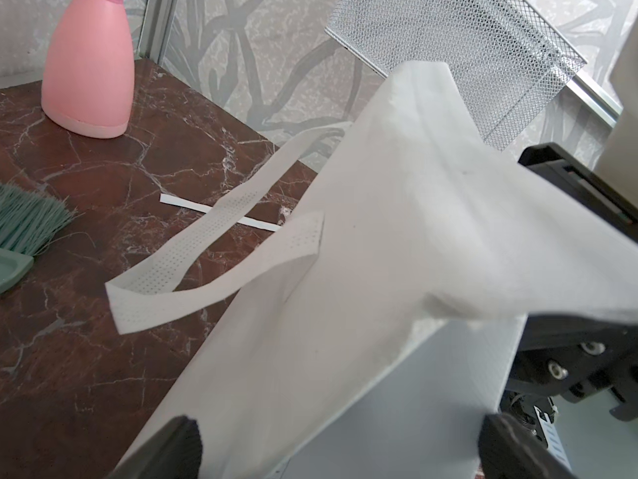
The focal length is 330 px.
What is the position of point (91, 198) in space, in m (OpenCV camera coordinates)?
(-0.227, -0.038, 0.348)

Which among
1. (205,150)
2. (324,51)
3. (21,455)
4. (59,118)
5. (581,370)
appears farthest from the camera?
(324,51)

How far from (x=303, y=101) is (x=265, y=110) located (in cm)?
8.2

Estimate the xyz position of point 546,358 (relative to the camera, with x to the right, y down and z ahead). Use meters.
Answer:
(0.091, 0.045, 0.126)

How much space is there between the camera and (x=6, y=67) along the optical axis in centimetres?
42.9

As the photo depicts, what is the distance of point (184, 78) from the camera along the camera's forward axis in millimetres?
688

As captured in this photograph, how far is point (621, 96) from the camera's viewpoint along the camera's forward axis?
3.45 inches

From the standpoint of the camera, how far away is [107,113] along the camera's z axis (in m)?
0.399

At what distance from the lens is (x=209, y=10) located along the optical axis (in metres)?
0.617

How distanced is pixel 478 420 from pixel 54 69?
18.58 inches

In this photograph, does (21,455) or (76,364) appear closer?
(21,455)

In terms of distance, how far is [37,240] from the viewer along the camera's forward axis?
0.927ft

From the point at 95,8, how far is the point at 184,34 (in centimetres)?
33.6

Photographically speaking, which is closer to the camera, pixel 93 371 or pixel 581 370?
pixel 581 370

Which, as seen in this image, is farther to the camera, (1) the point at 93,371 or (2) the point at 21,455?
(1) the point at 93,371

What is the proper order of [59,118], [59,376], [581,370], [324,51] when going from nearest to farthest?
1. [581,370]
2. [59,376]
3. [59,118]
4. [324,51]

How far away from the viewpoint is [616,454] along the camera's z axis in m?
0.534

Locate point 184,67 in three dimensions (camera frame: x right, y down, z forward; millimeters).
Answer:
(-262, -317, 677)

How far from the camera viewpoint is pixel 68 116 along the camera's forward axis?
1.262 feet

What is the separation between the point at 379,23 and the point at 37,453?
65.6cm

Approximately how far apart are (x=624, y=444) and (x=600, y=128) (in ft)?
1.824

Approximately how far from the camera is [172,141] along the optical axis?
48.5cm

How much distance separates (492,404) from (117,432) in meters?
0.244
